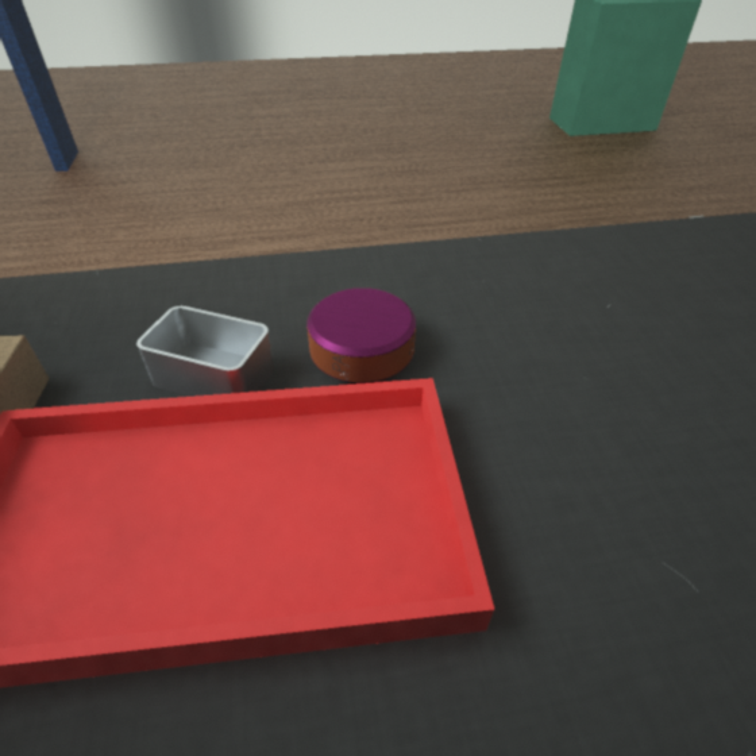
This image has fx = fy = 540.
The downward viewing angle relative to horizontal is 44°.
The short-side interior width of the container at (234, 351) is 4.9 centimeters.
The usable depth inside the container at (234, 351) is 3.6 centimeters.
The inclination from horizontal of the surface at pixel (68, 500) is 0°.
